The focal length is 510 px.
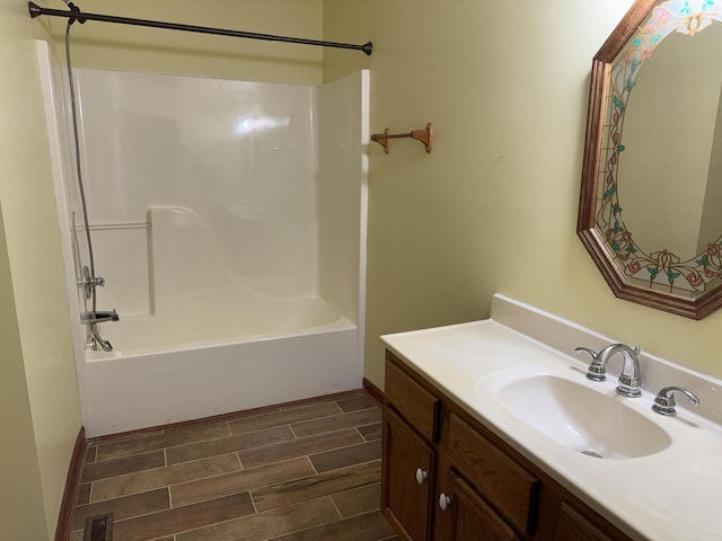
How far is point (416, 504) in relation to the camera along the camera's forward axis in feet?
5.24

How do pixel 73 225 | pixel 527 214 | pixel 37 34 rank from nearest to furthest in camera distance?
pixel 527 214 < pixel 37 34 < pixel 73 225

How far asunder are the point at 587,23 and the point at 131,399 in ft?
8.25

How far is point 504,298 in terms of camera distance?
1.85 metres

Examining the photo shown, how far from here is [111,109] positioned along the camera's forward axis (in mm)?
2953

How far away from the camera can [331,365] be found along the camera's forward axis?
3.00 metres

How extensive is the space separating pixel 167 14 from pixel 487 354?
2.77m

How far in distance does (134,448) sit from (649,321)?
229 centimetres

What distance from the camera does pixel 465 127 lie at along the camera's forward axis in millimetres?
2020

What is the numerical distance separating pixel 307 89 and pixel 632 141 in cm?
244

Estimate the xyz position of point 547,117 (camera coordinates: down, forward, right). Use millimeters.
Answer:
(-487, 1639, 594)

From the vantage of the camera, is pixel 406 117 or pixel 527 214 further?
pixel 406 117

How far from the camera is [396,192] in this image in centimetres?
257

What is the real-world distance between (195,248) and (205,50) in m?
1.23

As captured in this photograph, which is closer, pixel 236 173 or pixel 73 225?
pixel 73 225

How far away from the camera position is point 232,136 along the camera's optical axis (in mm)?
3264

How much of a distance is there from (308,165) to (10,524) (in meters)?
2.51

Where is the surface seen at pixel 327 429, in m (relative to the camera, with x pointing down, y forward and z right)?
(0.83, 2.66, -0.17)

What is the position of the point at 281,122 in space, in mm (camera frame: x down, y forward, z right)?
(-971, 3369, -521)

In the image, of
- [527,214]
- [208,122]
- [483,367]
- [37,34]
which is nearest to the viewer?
[483,367]

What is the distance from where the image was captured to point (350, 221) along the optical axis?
3.05m

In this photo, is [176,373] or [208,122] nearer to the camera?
[176,373]

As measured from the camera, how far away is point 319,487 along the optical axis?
220 cm
